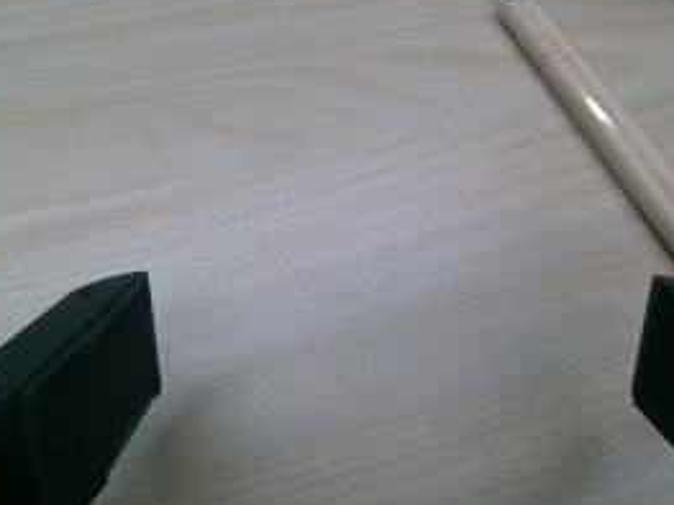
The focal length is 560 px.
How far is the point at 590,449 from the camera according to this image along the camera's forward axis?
0.10 meters

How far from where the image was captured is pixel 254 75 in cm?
15.2

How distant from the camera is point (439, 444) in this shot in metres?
0.10

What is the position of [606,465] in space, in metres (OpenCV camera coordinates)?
(0.050, 0.040, 0.101)

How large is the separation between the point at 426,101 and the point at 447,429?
0.09 metres

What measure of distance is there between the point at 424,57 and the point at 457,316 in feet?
0.26

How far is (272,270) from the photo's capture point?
0.398 ft

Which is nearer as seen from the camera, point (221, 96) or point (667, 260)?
point (667, 260)

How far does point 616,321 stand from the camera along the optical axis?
116mm

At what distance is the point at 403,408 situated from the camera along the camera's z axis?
0.11 m

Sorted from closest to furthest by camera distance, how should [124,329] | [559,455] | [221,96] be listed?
1. [124,329]
2. [559,455]
3. [221,96]

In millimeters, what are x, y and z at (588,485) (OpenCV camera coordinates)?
(46, 43, 99)

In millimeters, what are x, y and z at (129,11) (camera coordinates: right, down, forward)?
(-60, -70, 164)

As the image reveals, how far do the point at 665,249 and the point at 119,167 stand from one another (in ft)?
0.42

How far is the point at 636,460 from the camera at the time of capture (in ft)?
0.33

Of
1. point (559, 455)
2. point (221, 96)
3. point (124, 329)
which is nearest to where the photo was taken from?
point (124, 329)

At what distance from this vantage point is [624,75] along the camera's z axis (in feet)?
0.50

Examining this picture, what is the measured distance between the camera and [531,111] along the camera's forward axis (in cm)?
14.5

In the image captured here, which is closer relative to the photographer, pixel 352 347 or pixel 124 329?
pixel 124 329

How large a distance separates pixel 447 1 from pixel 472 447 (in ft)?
0.42

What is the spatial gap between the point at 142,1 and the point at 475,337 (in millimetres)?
136

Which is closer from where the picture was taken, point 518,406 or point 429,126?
point 518,406

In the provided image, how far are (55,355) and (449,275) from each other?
80 millimetres
